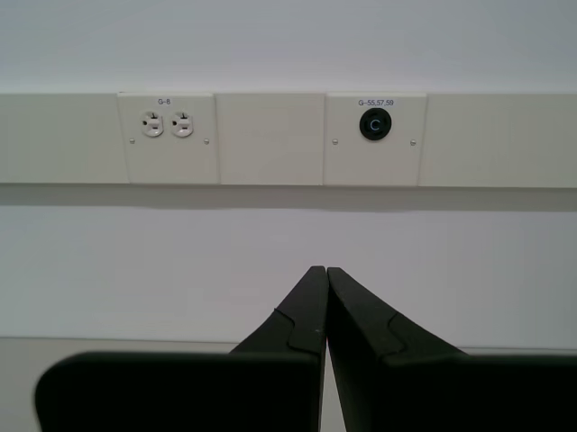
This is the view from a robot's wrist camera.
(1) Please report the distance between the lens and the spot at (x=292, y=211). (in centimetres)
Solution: Depth: 52.5 cm.
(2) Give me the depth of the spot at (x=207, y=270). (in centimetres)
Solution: Looks like 55.7 cm.
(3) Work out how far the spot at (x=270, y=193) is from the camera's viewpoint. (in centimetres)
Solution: Estimated at 51.5 cm.
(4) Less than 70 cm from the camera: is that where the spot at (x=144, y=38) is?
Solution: Yes
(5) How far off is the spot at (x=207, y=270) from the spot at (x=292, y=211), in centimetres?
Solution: Somewhere around 16.8 cm.
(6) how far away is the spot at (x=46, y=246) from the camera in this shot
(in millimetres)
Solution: It's about 540 mm away.
